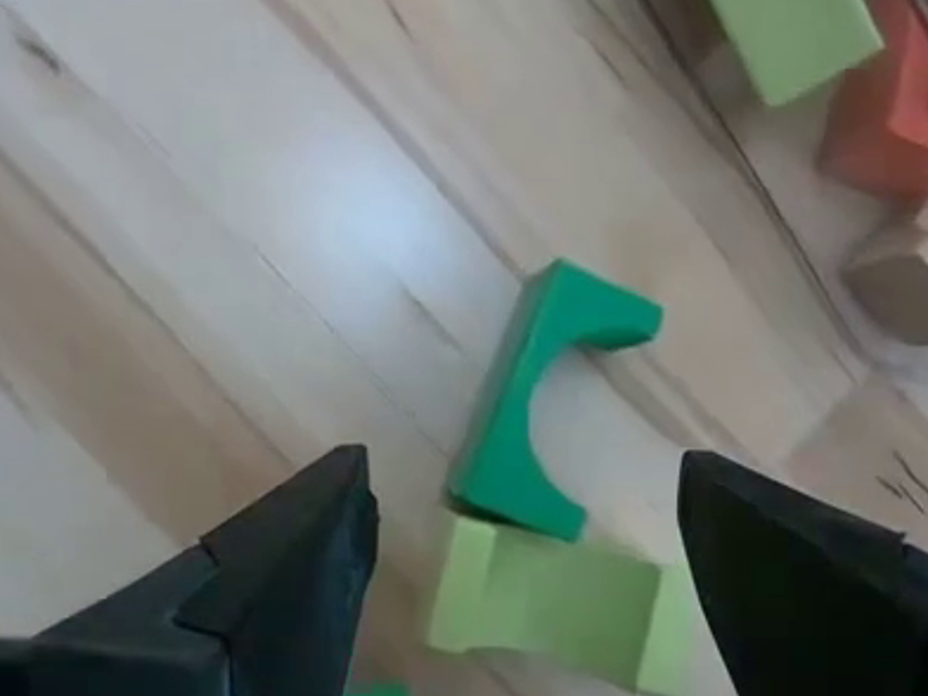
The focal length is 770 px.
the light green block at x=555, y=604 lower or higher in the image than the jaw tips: lower
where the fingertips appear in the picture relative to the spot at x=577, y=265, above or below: below
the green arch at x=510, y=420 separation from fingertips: 2.6 inches
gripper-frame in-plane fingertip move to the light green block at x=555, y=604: right 0.4 inches, down 2.4 inches
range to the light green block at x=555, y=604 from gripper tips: 3.0 inches
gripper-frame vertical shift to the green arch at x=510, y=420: down 0.8 inches
